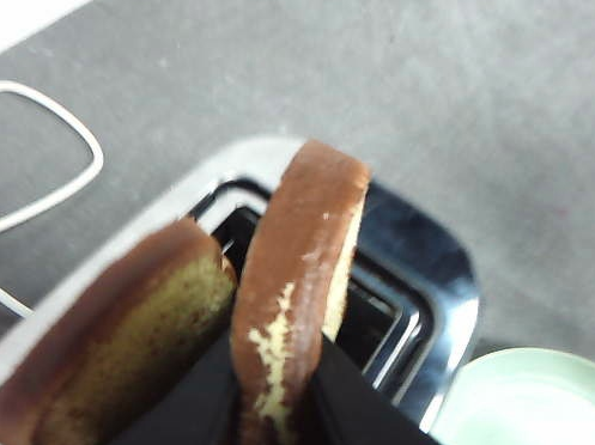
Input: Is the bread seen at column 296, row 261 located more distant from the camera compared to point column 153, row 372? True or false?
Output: False
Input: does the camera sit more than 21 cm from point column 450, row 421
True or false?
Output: True
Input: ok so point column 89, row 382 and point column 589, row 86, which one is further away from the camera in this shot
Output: Point column 589, row 86
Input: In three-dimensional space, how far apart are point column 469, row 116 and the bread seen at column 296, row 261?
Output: 53.1 cm
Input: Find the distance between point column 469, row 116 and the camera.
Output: 57.1 cm
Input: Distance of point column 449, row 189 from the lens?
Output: 51.6 cm
